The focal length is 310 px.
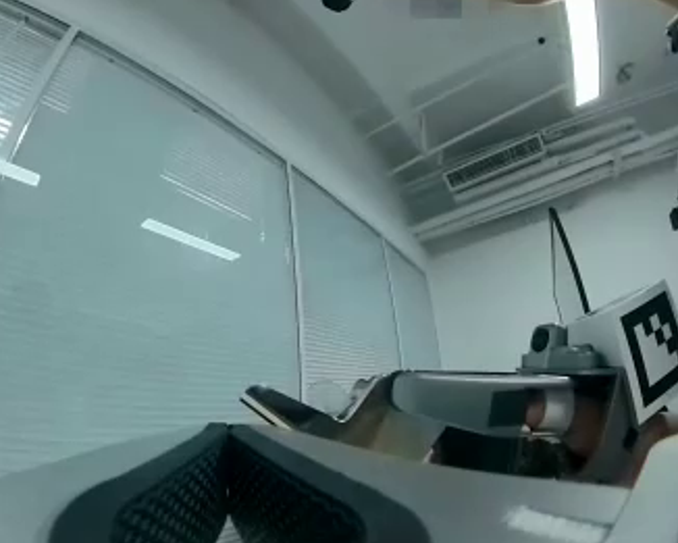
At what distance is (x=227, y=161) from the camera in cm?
113.9

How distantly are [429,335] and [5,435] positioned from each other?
109.35 inches

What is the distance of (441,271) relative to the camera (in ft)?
10.622

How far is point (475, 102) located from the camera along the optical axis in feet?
8.383

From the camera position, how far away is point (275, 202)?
1.324 meters

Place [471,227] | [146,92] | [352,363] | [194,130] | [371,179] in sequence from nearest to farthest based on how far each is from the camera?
[146,92] → [194,130] → [352,363] → [371,179] → [471,227]

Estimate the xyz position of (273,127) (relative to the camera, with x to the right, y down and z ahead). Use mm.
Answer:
(-295, -731, 1502)

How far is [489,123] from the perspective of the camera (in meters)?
2.612

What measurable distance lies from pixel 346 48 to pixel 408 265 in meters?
1.700

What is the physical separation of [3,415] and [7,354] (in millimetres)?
126

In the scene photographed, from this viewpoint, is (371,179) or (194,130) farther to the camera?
(371,179)

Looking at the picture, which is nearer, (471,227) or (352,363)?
(352,363)

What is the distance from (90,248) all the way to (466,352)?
2944 millimetres

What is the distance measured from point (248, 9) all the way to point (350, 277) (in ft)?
6.087

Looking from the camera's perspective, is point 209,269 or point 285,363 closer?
point 209,269

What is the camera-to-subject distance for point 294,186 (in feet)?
4.893

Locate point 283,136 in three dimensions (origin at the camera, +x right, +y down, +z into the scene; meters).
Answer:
(-0.253, -0.706, 1.563)

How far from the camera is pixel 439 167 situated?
9.945ft

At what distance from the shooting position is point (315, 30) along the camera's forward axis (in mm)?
1888

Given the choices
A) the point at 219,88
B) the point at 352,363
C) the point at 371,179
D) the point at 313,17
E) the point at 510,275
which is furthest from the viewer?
the point at 510,275

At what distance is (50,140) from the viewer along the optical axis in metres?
0.547

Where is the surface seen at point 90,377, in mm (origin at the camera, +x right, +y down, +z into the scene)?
(-528, 244, 519)

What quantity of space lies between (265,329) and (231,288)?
0.192 m
